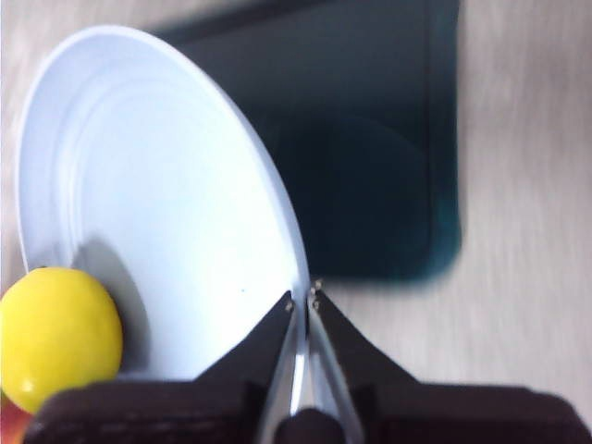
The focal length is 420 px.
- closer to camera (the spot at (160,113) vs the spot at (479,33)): The spot at (160,113).
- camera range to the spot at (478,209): 8.0 in.
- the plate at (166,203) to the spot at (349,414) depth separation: 4.1 in.
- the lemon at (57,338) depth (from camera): 7.4 in.
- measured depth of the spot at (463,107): 7.9 in.
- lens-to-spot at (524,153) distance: 7.6 in.
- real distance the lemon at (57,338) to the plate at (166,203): 3.1 in.
